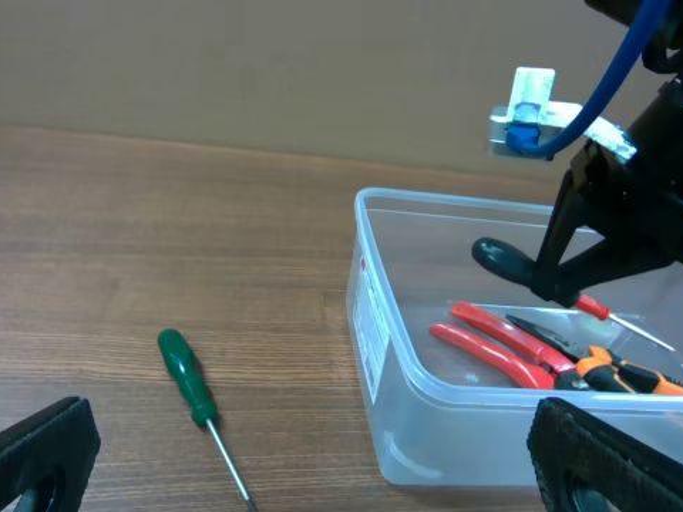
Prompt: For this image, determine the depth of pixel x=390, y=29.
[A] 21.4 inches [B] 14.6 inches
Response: A

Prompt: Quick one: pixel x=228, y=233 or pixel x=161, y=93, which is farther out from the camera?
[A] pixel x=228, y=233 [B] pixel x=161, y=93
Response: B

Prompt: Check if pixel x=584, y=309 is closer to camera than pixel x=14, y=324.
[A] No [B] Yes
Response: A

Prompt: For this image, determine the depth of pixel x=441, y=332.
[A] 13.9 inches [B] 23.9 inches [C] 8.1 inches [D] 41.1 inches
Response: A

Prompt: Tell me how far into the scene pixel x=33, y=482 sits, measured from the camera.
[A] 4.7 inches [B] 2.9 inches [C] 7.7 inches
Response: B

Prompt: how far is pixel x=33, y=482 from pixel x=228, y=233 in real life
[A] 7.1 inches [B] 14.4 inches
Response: B

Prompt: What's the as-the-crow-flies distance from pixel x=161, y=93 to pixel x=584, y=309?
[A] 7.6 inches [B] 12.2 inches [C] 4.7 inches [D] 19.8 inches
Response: D

